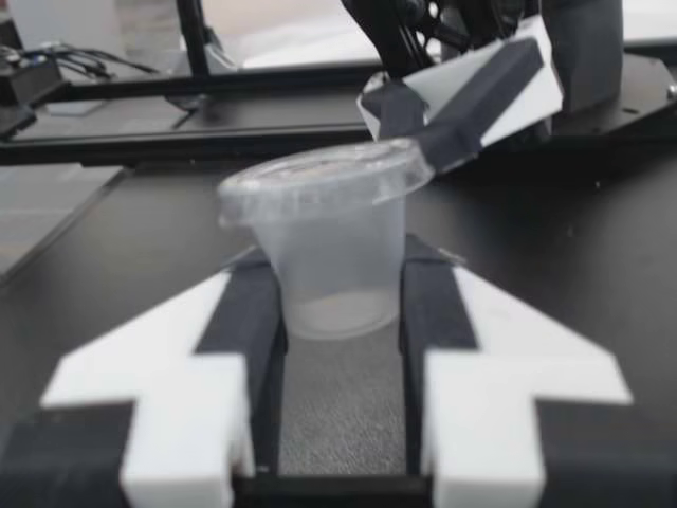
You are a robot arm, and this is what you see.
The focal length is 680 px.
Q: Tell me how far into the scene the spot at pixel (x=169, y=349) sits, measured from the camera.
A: Roughly 7.6 centimetres from the viewpoint.
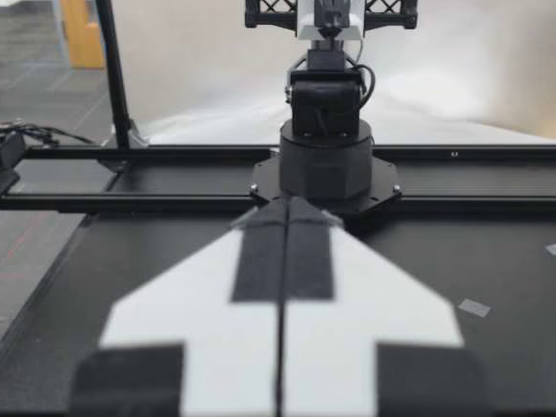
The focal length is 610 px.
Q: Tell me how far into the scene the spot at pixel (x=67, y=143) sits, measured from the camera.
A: Roughly 111.2 centimetres from the viewpoint.
